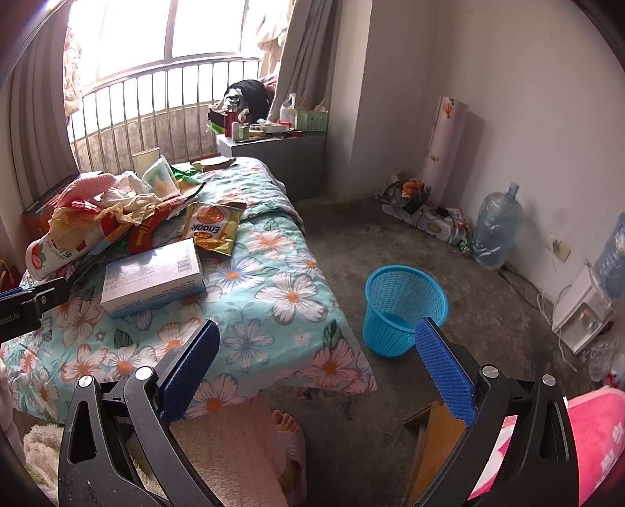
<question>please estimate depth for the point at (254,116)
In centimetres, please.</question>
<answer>137.0 cm</answer>
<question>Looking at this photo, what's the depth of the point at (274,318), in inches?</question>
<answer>8.9 in</answer>
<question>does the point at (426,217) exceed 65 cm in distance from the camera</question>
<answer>yes</answer>
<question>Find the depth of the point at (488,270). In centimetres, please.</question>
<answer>110.3 cm</answer>
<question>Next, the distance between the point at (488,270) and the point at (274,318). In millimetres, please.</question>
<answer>1316 mm</answer>
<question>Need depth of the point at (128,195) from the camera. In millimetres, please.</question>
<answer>313 mm</answer>
